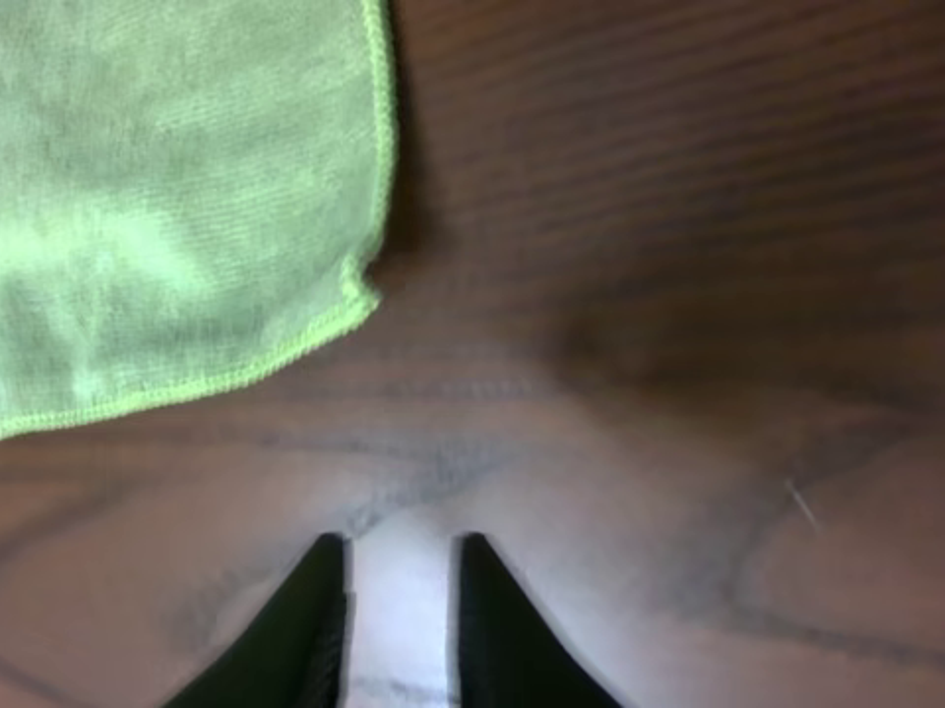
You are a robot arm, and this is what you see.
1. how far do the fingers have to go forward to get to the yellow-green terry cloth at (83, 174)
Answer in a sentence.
Moving straight along its axis, the tool tip reaches the level of the yellow-green terry cloth at (83, 174) after 11.2 centimetres.
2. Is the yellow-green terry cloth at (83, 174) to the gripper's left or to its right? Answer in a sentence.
The yellow-green terry cloth at (83, 174) lies to the gripper's left.
